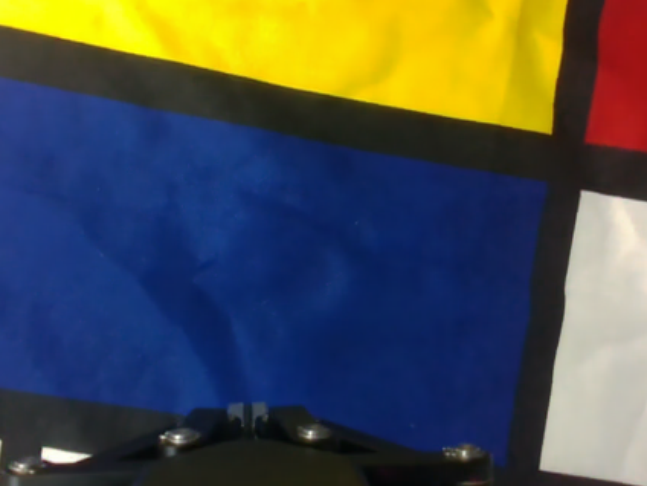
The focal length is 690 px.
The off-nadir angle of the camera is 10°.
